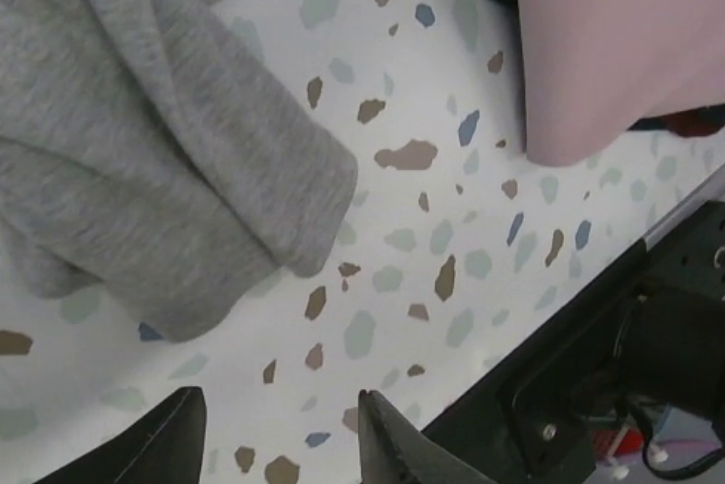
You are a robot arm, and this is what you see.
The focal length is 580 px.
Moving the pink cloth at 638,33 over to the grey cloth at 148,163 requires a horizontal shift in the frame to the left.
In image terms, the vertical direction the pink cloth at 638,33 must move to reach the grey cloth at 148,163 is down.
